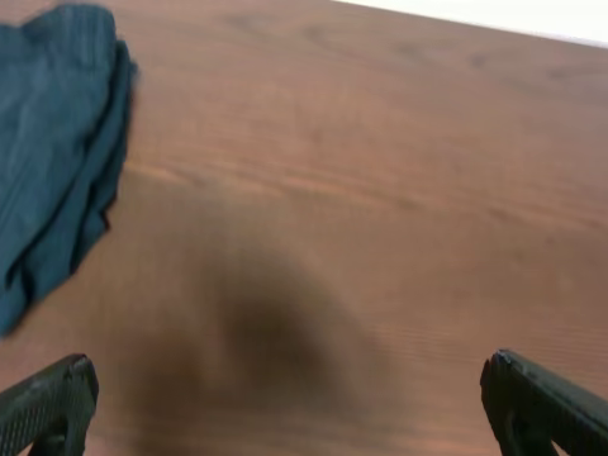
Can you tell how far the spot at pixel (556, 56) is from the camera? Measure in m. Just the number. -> 0.541
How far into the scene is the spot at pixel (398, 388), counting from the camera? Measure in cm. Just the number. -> 24.4
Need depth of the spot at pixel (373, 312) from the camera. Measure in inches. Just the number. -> 10.7
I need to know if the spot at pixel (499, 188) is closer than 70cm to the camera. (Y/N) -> Y.
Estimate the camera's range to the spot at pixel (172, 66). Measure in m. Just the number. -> 0.389
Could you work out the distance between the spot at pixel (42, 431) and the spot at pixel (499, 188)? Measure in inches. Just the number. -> 14.7
